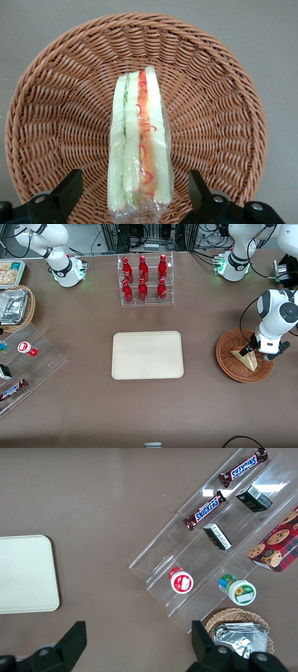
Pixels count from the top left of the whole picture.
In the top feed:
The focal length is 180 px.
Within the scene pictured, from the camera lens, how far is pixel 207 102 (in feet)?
0.786

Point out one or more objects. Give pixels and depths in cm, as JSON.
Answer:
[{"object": "sandwich", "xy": [139, 140], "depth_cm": 14.9}]

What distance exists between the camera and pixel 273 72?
9.93 inches

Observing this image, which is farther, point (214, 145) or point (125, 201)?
point (214, 145)

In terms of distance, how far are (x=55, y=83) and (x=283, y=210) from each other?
1.212ft

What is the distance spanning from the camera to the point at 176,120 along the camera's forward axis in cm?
23.8

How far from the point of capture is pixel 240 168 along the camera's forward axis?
0.215 metres

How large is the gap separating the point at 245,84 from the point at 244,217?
143mm

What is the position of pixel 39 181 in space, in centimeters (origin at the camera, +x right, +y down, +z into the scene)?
(-13.6, 8.2, 22.0)

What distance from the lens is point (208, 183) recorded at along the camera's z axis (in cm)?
24.6

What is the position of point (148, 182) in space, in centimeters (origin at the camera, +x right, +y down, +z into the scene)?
(-0.1, 4.9, 13.1)

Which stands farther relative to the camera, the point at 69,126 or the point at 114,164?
the point at 69,126

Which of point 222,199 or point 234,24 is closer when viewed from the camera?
point 222,199

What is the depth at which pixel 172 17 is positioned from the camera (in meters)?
0.186

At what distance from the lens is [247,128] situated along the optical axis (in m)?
0.208

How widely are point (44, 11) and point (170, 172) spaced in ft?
0.840

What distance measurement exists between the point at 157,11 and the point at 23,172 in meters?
0.262

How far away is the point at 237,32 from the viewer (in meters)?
0.246
